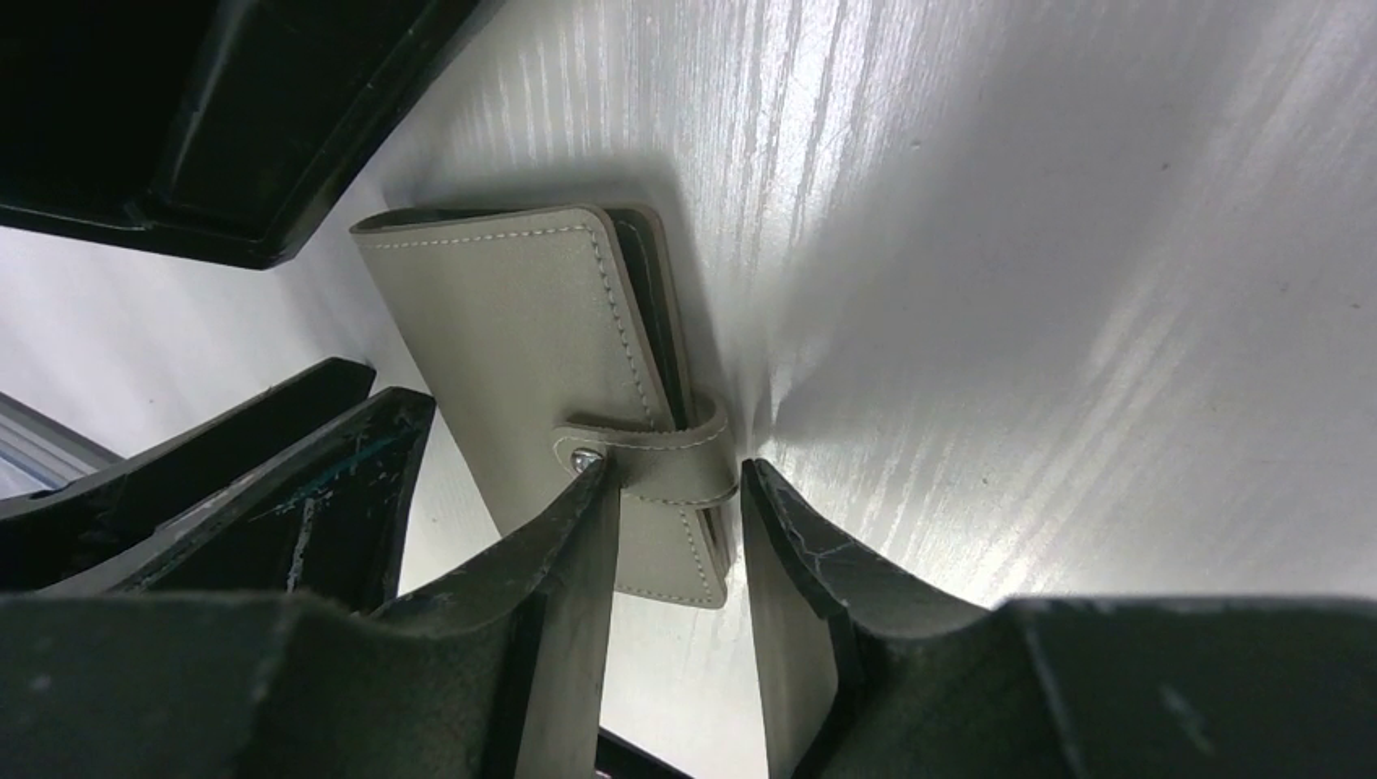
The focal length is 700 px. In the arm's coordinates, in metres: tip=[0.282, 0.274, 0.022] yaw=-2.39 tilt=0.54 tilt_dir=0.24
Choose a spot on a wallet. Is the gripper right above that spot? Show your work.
Wallet: pixel (528, 292)
Where the gripper would land: (678, 470)
Gap right in the picture ≈ -0.032 m
Gap up in the picture ≈ 0.036 m
Picture right, in the arm's axes = (cos(yaw), sin(yaw)) = (cos(-2.39), sin(-2.39)) = (-0.731, -0.683)
Picture up, in the arm's axes = (-sin(yaw), cos(yaw)) = (0.683, -0.731)
Move = gap right × picture right + gap up × picture up = -0.032 × (-0.731, -0.683) + 0.036 × (0.683, -0.731) = (0.048, -0.004) m
Goal = tip + move = (0.282, 0.274) + (0.048, -0.004) = (0.330, 0.270) m
Length of the move = √(0.048² + (-0.004)²) = 0.048 m
Lined up (within 0.02 m)? 0.048 ≥ 0.02, so no
